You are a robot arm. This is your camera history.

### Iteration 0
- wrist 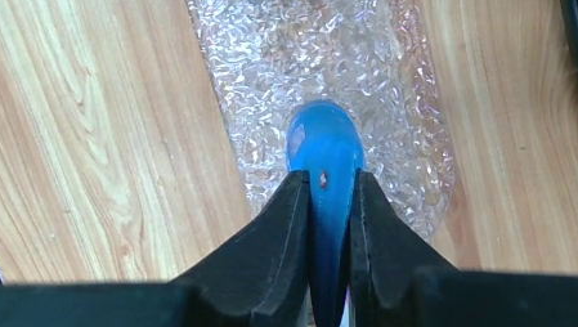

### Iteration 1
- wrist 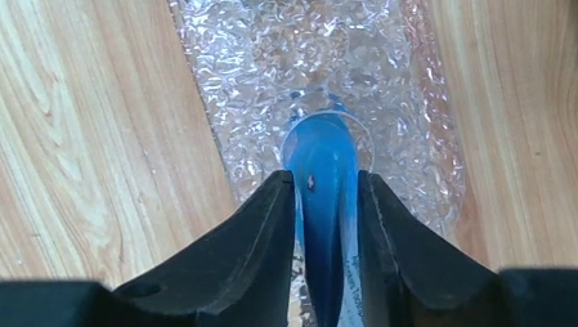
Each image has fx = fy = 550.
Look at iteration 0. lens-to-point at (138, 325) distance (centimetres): 3
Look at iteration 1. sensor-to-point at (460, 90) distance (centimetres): 27
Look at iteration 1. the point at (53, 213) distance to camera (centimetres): 29
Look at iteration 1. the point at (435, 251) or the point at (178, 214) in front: point at (435, 251)
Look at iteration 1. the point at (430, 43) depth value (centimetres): 27
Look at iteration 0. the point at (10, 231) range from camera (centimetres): 33
